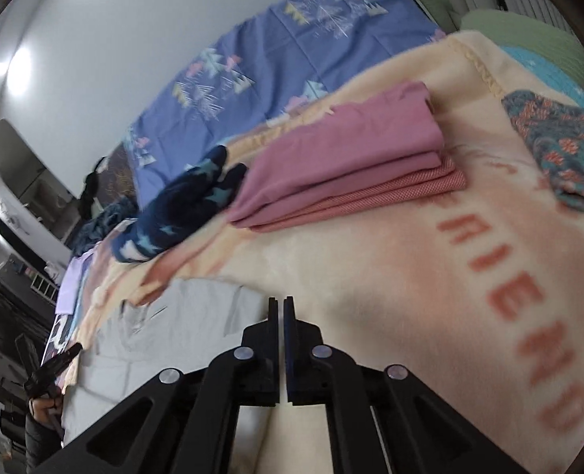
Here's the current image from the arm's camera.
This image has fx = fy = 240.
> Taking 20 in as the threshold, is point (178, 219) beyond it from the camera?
no
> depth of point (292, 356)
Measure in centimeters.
That's 7.9 cm.
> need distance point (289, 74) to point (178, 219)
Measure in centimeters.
About 70.8 cm.
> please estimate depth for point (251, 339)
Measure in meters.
Depth: 0.090 m.
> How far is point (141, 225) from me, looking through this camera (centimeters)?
About 36.2 cm from the camera.
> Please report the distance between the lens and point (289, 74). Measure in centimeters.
It's about 72.4 cm away.
